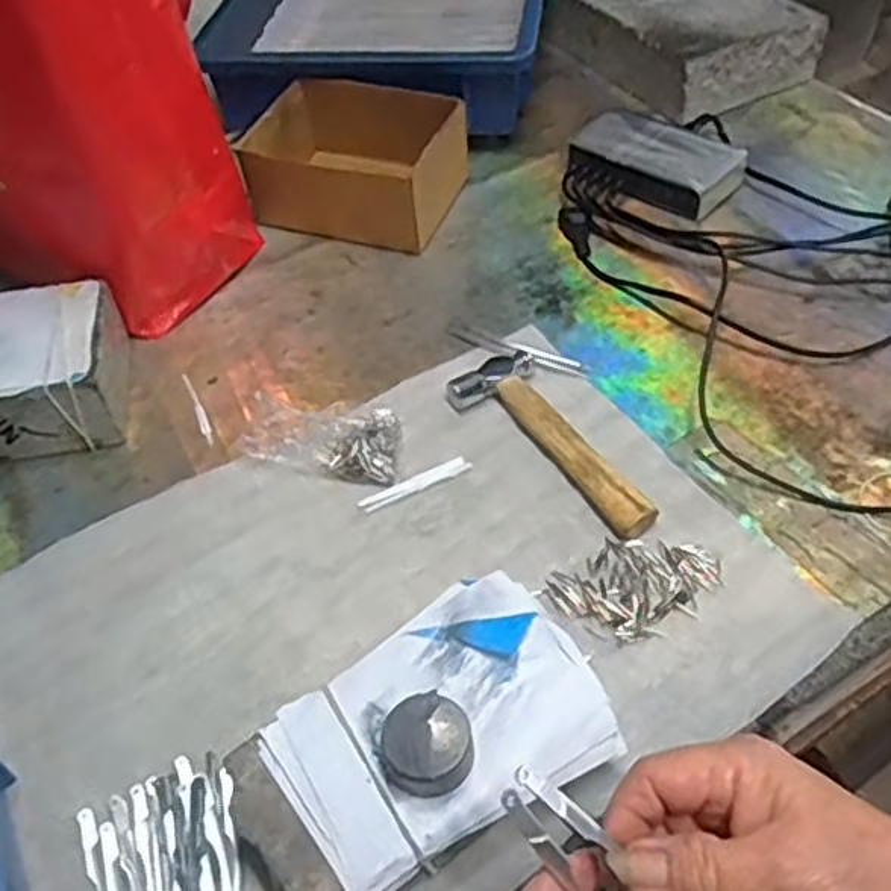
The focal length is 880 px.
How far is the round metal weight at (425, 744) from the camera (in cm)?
38.5
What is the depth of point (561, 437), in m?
0.534
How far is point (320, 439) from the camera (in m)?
0.538
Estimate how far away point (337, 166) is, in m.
0.684
